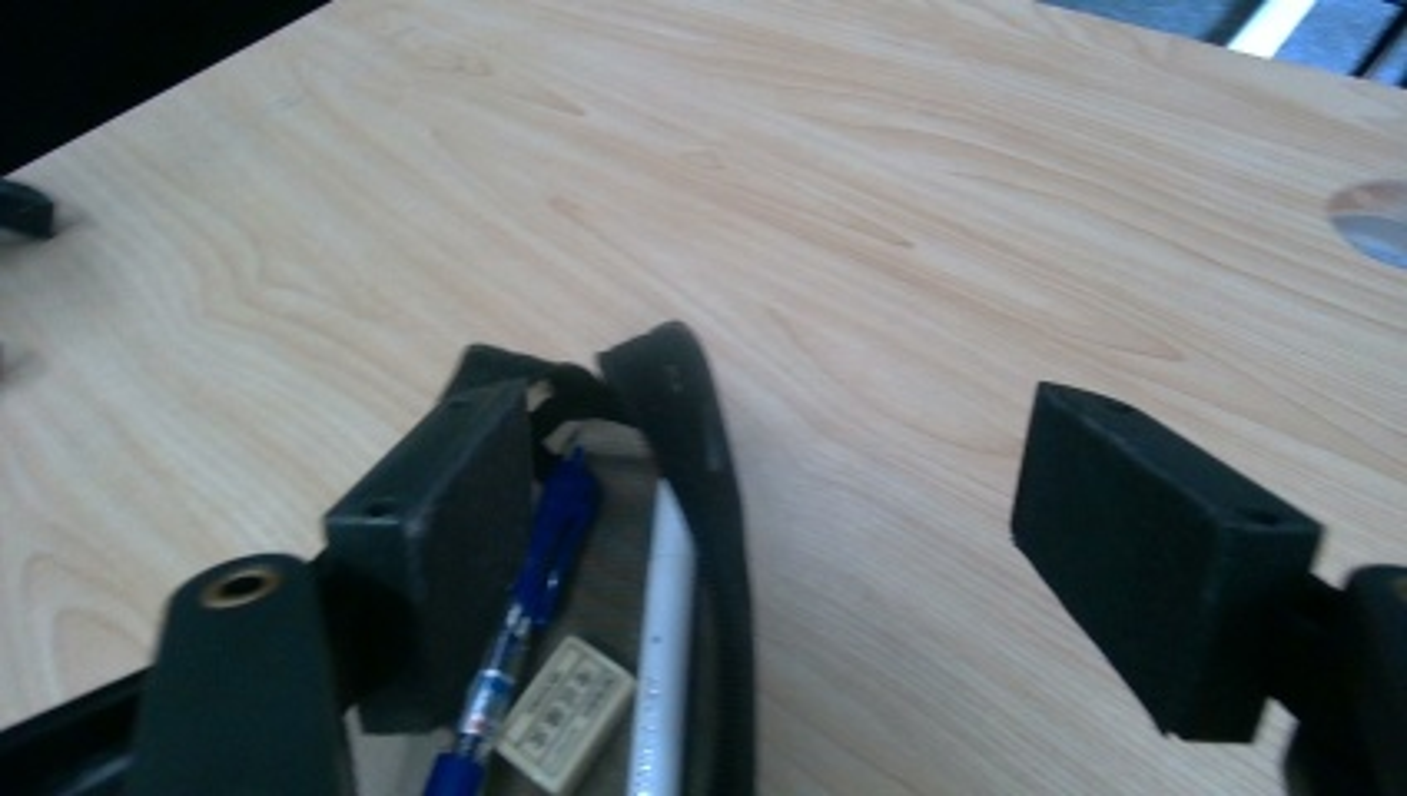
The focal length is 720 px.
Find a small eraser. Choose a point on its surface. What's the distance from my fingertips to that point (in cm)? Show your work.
Where the fingertips would meet: at (759, 439), depth ~ 11.2 cm
Small eraser: at (562, 708), depth ~ 18.0 cm
Ahead = object depth - fingertip depth = 18.0 - 11.2 = 6.8 cm
Right of the fingertips ~ -4.4 cm
Down from the fingertips ~ 7.1 cm
Straight-line distance = sqrt(ahead**2 + right**2 + down**2) = sqrt(6.8**2 + (-4.4)**2 + 7.1**2) = 10.8 cm
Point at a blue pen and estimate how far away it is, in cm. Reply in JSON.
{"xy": [532, 621], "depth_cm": 19.5}
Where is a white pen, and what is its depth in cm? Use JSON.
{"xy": [665, 645], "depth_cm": 18.8}
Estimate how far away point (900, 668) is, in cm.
18.9
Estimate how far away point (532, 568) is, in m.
0.202
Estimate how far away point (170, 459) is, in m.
0.255
